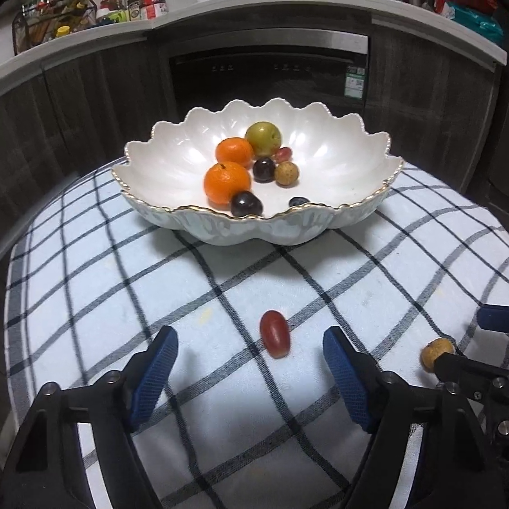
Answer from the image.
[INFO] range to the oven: 474 mm
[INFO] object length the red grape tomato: 30 mm
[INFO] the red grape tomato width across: 17 mm
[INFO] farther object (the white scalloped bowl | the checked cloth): the white scalloped bowl
